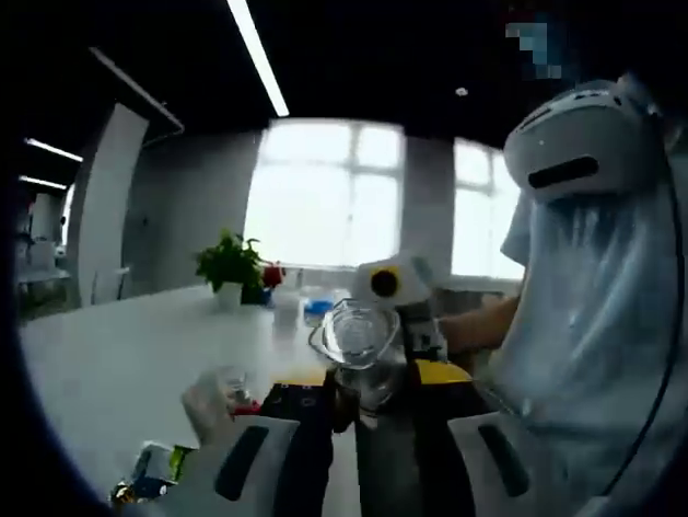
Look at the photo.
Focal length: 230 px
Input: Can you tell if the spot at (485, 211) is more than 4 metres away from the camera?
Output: no
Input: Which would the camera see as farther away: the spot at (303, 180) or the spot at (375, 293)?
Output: The spot at (303, 180), I'd say.
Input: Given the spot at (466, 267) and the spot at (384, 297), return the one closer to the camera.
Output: The spot at (384, 297) is nearer.
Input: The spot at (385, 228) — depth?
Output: It's about 2.44 metres away.
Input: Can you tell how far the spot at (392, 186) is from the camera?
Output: It's 2.42 metres away.
